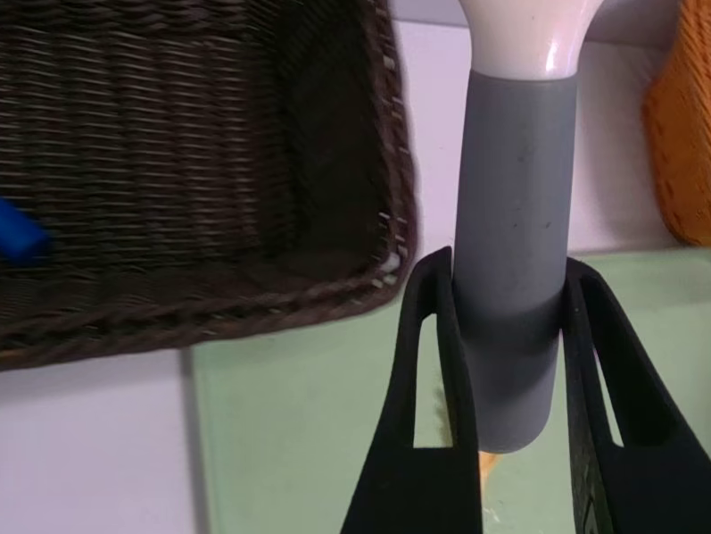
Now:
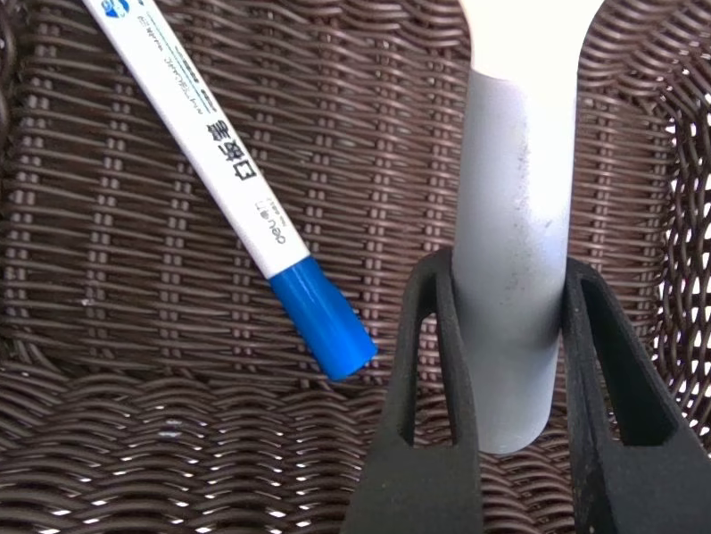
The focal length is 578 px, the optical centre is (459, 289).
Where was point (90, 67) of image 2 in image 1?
out of view
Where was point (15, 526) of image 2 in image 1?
out of view
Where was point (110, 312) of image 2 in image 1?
out of view
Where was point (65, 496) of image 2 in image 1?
out of view
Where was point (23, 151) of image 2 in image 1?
out of view
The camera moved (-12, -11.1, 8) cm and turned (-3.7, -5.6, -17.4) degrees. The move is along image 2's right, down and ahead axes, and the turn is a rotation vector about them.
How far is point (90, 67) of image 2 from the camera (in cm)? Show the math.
Same point in image 1: out of view, so can't triangulate
Estimated depth ≈ 17.4 cm
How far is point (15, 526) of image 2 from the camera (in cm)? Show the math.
Same point in image 1: out of view, so can't triangulate
Estimated depth ≈ 12.0 cm
